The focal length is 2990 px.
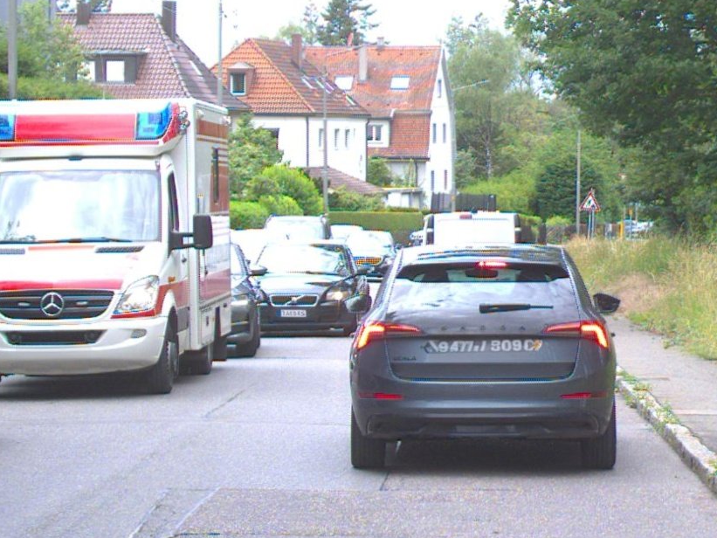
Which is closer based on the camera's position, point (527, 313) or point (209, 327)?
point (527, 313)

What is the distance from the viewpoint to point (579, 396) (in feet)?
59.5

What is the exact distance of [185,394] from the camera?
27.9 metres

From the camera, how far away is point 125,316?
27126mm

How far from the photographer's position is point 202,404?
2640 cm

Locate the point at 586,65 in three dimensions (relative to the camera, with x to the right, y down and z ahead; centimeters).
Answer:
(442, -395, 5810)

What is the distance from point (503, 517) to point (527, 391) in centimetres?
197

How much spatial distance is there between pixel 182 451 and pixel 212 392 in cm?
721

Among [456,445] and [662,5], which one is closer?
[456,445]

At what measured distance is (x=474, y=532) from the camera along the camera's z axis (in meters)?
15.5

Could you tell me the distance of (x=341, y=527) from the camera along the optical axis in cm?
1560

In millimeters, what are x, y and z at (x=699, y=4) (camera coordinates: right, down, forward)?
(6270, -4822, 54819)

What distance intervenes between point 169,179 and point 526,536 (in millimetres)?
14716

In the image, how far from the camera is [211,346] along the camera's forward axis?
96.9 ft

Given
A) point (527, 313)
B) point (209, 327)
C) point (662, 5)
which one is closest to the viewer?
point (527, 313)

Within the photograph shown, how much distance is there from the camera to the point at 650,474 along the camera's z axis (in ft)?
63.2

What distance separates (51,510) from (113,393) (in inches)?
456

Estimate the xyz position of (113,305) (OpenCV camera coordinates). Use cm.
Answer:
(-221, 32, 2720)

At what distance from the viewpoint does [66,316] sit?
1075 inches

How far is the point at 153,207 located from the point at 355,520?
13.4 meters

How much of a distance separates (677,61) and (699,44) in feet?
3.12

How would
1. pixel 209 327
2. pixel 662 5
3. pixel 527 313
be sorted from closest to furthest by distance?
pixel 527 313 → pixel 209 327 → pixel 662 5
